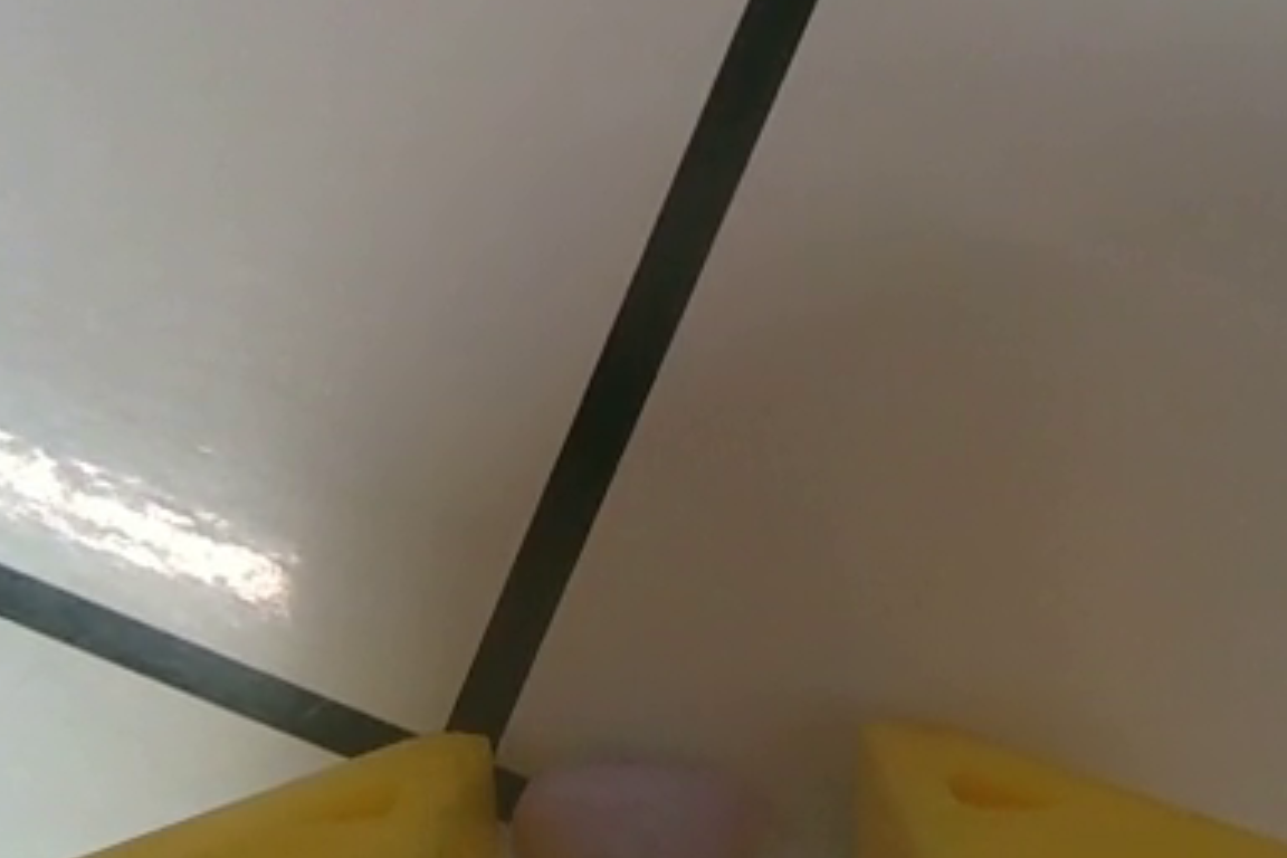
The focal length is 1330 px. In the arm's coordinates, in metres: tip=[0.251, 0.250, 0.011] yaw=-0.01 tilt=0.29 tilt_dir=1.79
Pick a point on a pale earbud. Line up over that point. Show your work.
Pale earbud: at (631, 832)
Where the gripper would land: (671, 797)
Error right in the picture ~ -0.002 m
Error up in the picture ~ 0.001 m
Picture right, in the arm's axes = (cos(yaw), sin(yaw)) = (cos(-0.01), sin(-0.01)) = (1.000, -0.010)
Picture up, in the arm's axes = (-sin(yaw), cos(yaw)) = (0.010, 1.000)
Move = error right * picture right + error up * picture up = -0.002 * (1.000, -0.010) + 0.001 * (0.010, 1.000) = (-0.002, 0.001) m
New position = tip + move = (0.251, 0.250) + (-0.002, 0.001) = (0.249, 0.251) m
Distance to move = sqrt((-0.002)**2 + 0.001**2) = 0.002 m
Lined up before the move (within 0.02 m)? 0.002 < 0.02, so yes
